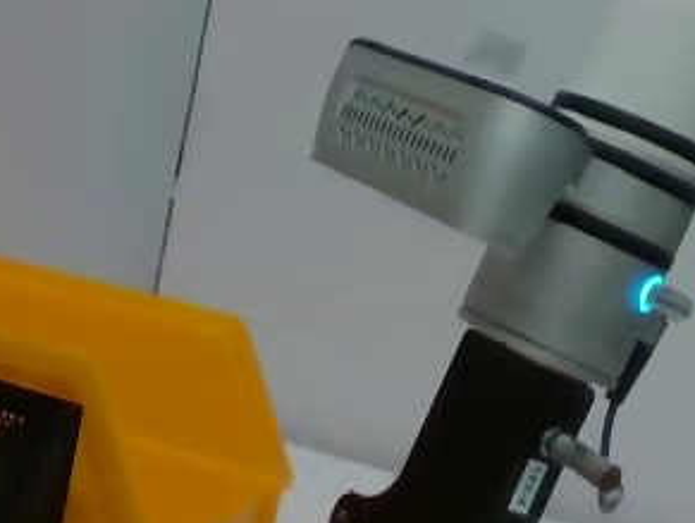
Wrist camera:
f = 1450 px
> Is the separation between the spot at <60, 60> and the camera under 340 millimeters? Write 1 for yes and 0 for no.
0
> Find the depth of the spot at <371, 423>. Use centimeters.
95 centimeters.
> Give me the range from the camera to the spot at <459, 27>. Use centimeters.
91 centimeters.
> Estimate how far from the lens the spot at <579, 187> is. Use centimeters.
48 centimeters.
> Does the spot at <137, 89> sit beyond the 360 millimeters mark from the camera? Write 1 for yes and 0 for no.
1
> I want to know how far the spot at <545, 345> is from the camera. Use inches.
19 inches.
